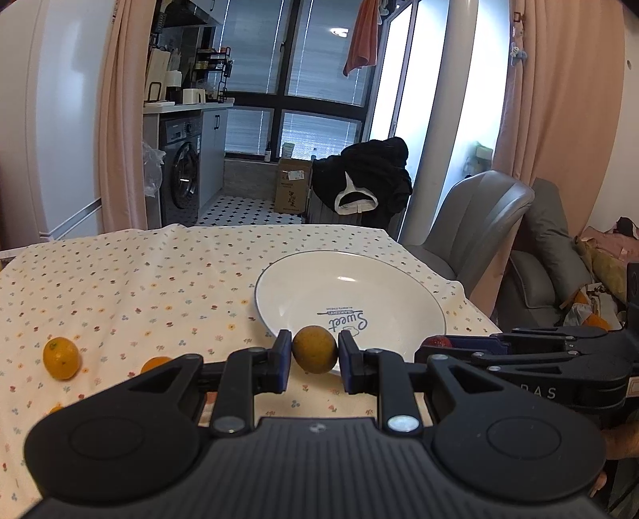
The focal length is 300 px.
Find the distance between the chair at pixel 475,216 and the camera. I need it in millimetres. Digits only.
1048
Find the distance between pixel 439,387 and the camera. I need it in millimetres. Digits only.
78
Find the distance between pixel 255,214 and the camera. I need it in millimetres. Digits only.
2450
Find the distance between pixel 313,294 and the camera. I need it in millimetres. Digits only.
357
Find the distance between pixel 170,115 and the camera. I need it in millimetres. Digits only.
1327
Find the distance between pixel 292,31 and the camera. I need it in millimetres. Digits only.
2064
